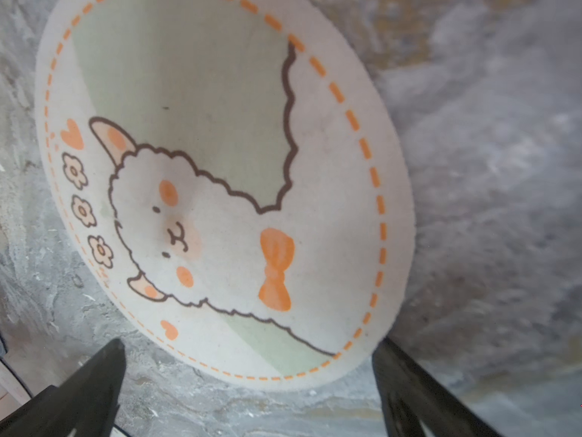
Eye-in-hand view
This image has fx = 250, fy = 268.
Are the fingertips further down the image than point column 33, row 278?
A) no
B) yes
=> B)
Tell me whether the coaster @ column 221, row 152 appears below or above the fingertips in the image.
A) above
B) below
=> A)
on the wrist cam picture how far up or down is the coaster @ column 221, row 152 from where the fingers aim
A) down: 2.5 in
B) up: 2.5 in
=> B)
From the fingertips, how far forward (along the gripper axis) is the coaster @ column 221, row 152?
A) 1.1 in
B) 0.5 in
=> A)
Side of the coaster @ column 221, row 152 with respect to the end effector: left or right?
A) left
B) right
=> A)
